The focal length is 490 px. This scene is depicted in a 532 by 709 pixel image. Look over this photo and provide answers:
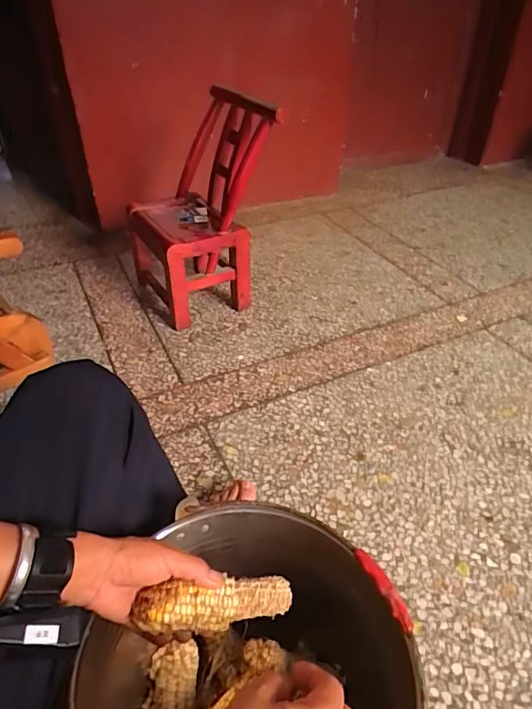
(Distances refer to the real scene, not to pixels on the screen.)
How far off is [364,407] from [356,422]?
0.057 m

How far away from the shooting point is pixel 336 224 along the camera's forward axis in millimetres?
1863

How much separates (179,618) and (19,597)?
5.69 inches

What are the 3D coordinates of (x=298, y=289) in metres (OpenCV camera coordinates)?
(0.103, -0.208, 1.567)

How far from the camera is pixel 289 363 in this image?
4.177 feet

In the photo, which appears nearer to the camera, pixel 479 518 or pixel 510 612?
pixel 510 612

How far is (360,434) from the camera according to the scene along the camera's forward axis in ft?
3.564

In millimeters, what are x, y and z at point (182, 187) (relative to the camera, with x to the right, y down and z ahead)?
(-286, -573, 1681)

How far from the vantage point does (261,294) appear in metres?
1.505

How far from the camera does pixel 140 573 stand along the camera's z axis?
0.443 m

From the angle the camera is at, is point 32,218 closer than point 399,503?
No

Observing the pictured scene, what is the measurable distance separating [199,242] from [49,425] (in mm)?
812

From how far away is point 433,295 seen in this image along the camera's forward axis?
1.492m

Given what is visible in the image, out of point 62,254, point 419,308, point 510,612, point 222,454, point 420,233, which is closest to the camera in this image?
point 510,612

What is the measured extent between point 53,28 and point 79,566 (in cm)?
158.3

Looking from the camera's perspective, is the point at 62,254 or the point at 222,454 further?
the point at 62,254

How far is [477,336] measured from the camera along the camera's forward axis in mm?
1359

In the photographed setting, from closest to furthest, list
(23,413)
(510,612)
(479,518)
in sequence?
1. (23,413)
2. (510,612)
3. (479,518)

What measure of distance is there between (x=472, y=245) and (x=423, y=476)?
1.092 meters

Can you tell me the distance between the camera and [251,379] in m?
1.220

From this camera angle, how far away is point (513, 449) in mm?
1048

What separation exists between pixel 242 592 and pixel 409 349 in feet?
3.150

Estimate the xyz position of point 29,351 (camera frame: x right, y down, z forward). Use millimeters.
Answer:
(-505, -6, 1048)
